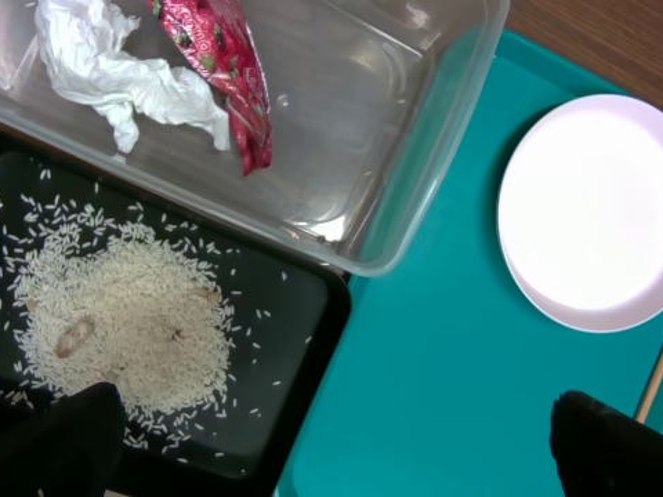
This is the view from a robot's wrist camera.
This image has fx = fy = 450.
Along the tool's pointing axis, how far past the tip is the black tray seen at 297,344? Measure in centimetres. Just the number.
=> 20.2
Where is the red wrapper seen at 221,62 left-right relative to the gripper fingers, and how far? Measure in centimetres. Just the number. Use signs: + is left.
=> +7.6
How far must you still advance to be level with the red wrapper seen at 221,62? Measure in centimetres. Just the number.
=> 23.9
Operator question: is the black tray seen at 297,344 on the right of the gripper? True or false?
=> false
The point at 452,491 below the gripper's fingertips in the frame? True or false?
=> true
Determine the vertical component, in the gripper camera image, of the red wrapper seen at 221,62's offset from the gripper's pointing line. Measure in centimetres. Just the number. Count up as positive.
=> +5.4
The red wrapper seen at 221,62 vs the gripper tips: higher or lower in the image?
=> higher
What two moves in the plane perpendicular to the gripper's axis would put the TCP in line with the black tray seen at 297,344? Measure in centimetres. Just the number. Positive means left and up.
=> (+3.3, -14.1)
